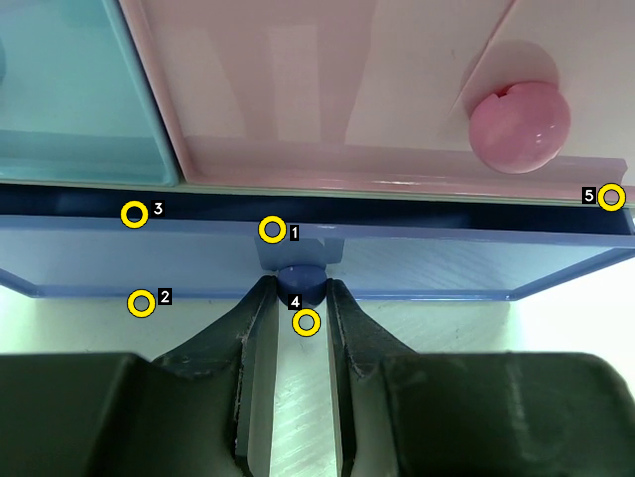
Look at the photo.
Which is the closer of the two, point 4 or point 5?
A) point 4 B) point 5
B) point 5
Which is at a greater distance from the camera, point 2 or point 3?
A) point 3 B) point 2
B) point 2
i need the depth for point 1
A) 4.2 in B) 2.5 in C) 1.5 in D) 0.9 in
A) 4.2 in
